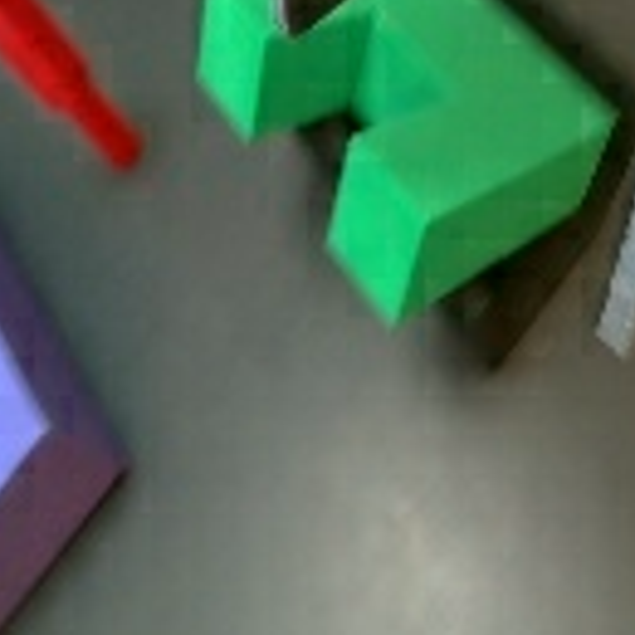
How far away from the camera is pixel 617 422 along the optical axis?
0.259m

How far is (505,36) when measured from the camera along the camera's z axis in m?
0.269

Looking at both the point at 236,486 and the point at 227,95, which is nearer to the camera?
the point at 227,95

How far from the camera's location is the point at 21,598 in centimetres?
31.2

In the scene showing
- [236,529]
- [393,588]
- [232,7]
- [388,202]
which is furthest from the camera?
[236,529]

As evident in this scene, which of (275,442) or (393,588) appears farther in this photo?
(275,442)

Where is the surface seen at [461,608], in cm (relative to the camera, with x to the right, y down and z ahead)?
(5.0, 7.5, 26.1)

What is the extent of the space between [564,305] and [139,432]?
0.564 feet

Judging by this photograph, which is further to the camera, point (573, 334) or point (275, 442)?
point (275, 442)

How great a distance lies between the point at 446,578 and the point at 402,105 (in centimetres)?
12.4

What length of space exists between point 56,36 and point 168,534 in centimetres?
14.7

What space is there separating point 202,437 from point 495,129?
14.8 cm

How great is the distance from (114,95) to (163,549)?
162 mm

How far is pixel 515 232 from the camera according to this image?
0.242m

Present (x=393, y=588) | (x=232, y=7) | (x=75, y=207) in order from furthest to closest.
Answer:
(x=75, y=207) → (x=393, y=588) → (x=232, y=7)

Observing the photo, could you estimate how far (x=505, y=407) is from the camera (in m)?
0.273

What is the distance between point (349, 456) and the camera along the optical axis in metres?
0.288

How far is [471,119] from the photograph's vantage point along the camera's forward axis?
0.231 metres

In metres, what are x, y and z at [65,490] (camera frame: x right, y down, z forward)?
(-0.091, 0.047, 0.293)

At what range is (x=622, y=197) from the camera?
0.913ft

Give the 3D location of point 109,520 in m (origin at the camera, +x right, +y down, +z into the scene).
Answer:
(-0.080, 0.059, 0.313)

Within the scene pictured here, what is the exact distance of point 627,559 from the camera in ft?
0.811

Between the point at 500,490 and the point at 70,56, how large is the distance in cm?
20.4
